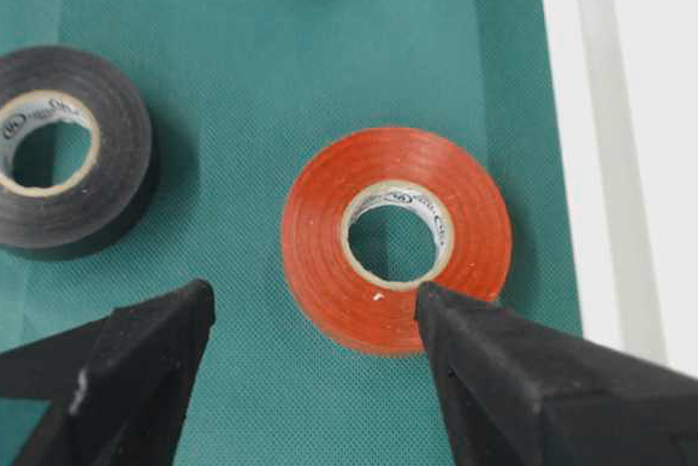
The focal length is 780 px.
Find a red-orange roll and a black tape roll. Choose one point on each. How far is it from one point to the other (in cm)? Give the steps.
Red-orange roll: pixel (410, 169), depth ≈ 25.4 cm
Black tape roll: pixel (31, 88), depth ≈ 25.6 cm
Gap in the image plane ≈ 12.7 cm
Depth gap = 25.6 − 25.4 = 0.2 cm
Total distance = √(gap in the image plane² + depth gap²) = √(12.7² + 0.2²) = 12.7 cm
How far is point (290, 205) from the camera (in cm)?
24.9
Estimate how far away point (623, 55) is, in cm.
28.7
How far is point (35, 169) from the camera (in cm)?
26.8
